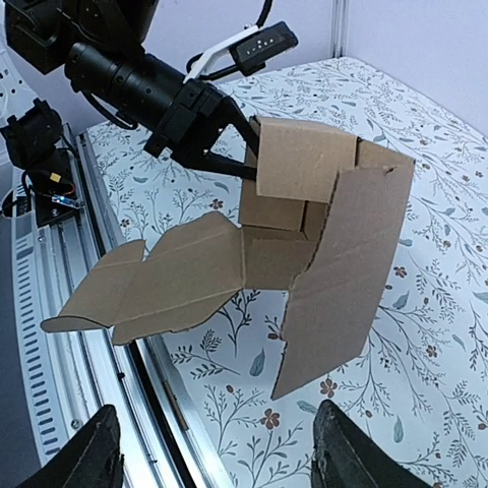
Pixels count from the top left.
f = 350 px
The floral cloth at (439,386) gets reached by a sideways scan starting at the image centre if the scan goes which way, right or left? right
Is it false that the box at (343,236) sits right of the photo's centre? no
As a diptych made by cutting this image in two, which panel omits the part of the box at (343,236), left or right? left
